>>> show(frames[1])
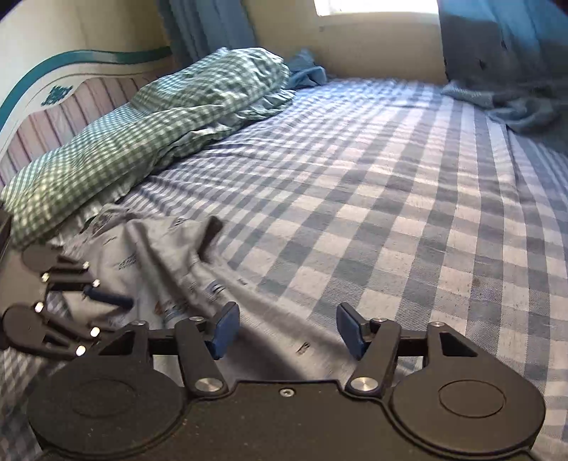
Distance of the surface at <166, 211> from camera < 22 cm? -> No.
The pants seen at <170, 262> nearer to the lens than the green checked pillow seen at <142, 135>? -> Yes.
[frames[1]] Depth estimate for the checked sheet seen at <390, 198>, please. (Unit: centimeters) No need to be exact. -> Roughly 29 cm.
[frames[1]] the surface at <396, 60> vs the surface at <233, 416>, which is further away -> The surface at <396, 60>.
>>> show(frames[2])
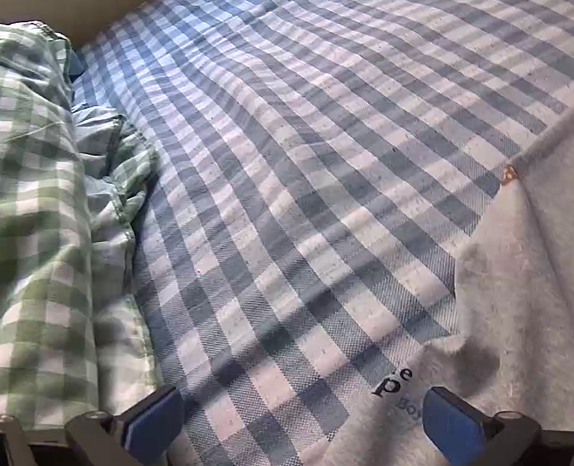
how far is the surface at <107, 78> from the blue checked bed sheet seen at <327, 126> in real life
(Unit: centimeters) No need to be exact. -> Roughly 34 cm.
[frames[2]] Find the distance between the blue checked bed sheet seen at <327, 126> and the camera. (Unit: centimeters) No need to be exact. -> Roughly 30 cm.
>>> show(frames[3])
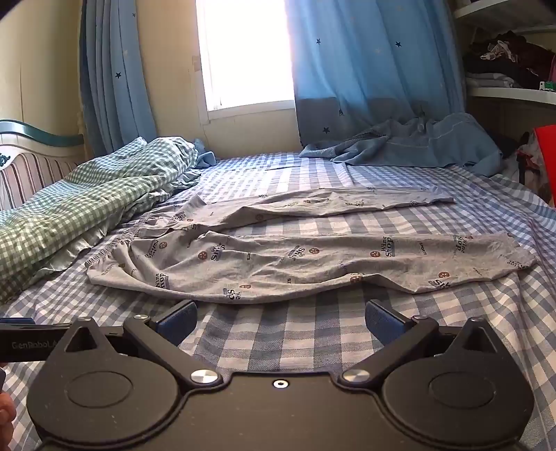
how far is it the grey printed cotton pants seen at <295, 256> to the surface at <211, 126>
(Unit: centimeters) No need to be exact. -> Roughly 116 cm.
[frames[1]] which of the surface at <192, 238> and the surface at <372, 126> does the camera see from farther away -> The surface at <372, 126>.
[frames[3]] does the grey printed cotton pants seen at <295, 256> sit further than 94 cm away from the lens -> No.
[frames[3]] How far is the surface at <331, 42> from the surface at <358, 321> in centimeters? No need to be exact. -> Roughly 133 cm.
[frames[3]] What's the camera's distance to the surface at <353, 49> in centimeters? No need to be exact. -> Roughly 102 cm.
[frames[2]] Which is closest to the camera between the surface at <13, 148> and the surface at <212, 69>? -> The surface at <13, 148>.
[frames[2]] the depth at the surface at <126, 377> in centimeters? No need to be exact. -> Roughly 18 cm.
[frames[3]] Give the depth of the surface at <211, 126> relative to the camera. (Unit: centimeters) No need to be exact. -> Roughly 127 cm.
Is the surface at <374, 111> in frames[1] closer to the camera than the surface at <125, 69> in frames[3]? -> Yes.
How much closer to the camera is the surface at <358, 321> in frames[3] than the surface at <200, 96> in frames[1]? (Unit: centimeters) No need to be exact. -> 27 cm.
